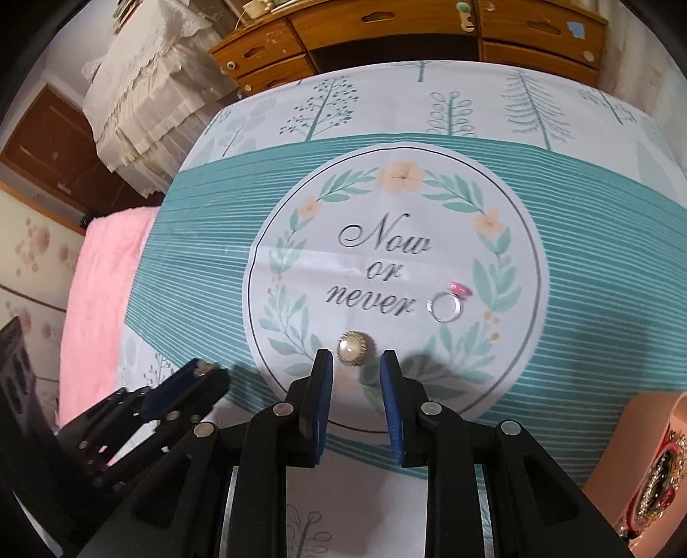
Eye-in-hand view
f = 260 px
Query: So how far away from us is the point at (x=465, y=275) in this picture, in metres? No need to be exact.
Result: 0.14
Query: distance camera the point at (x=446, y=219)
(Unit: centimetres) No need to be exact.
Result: 15
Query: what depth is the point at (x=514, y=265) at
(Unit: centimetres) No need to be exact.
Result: 13
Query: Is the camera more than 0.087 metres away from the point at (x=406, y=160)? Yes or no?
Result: yes
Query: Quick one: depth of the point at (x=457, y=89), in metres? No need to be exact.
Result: 0.18
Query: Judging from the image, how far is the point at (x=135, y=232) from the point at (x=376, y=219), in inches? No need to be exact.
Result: 31
